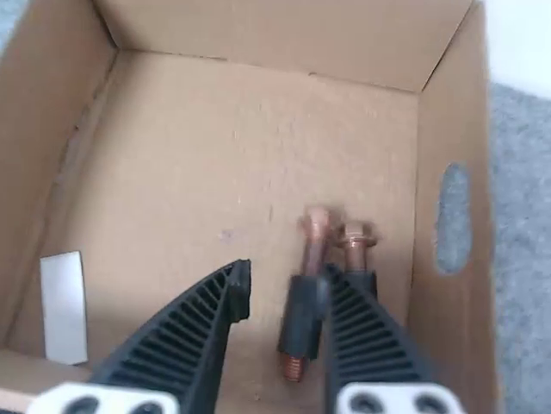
Relative to the white label at (63, 305), the cardboard box at (214, 147) is further back by 2.9 cm.
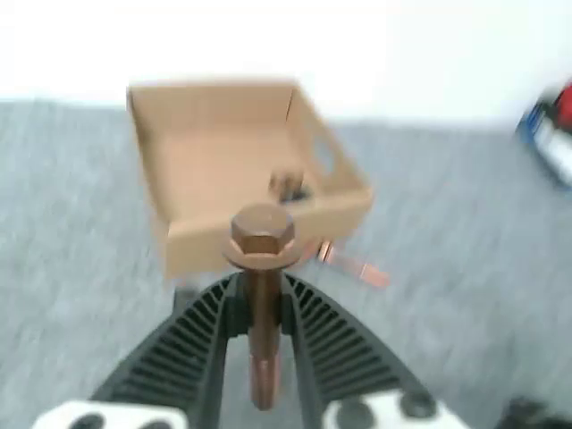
Relative to the point at (63, 220), the point at (287, 89) is further back by 10.4 cm.
